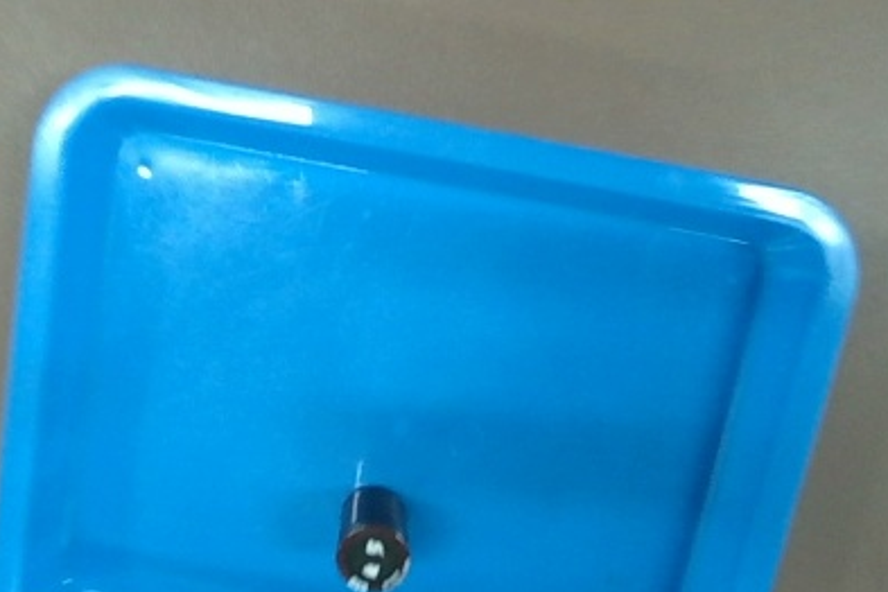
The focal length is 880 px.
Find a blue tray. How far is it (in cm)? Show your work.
Position in the image: (290, 301)
Endpoints: (15, 354), (795, 496)
Size in pixels = √((795 − 15)² + (496 − 354)²) = 793 px
True size ≈ 33.1 cm
Distance from the camera = focal length × true size / size in pixels = 880 × 33.1 / 793 = 36.7 cm
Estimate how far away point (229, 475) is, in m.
0.399
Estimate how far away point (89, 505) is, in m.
0.402
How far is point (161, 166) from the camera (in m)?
0.372
